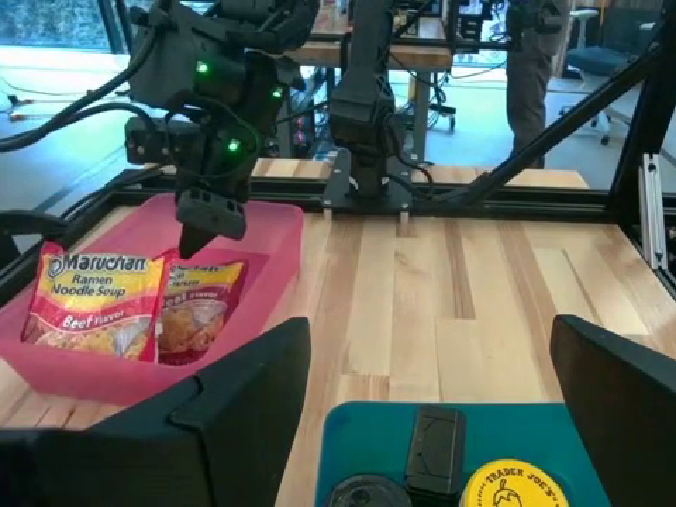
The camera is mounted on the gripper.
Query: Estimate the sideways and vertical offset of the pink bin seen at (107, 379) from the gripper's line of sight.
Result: 228 mm left, 146 mm down
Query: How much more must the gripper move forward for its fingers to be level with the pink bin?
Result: 190 mm
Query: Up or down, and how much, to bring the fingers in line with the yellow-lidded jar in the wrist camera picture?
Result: 117 mm down
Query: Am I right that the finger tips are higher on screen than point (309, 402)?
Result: yes
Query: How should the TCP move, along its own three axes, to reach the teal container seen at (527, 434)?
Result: 79 mm right, 167 mm down, 158 mm forward
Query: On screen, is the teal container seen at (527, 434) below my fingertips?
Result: yes
